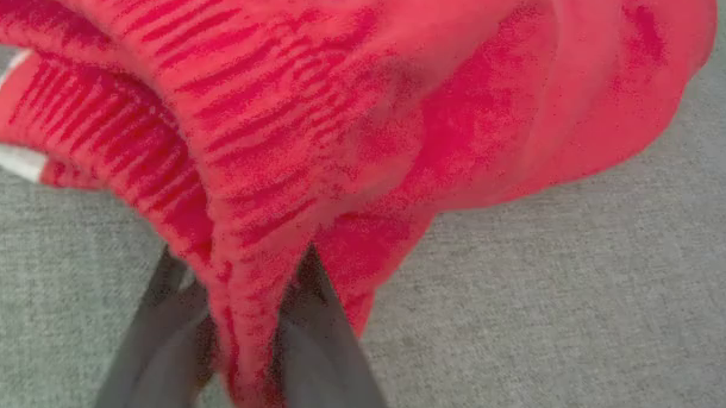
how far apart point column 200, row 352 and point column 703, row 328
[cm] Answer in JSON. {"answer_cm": 17.8}
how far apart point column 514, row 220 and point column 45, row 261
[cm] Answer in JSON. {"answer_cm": 12.5}
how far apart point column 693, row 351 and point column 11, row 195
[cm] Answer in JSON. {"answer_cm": 19.5}
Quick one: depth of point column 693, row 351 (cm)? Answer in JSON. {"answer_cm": 19.4}
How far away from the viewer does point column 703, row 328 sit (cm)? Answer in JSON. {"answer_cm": 20.0}
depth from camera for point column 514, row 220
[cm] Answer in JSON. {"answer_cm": 17.6}
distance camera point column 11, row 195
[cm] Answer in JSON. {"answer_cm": 11.0}
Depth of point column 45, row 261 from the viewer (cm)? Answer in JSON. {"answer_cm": 10.9}
